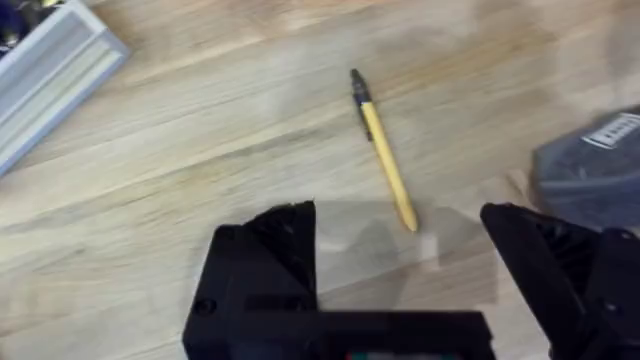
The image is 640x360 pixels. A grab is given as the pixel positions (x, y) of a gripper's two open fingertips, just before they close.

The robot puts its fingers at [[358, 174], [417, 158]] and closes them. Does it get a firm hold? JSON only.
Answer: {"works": true}

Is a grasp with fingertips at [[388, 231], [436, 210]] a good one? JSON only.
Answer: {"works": false, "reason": "off_balance"}

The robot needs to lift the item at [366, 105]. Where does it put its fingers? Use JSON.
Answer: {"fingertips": [[362, 166], [405, 142]]}

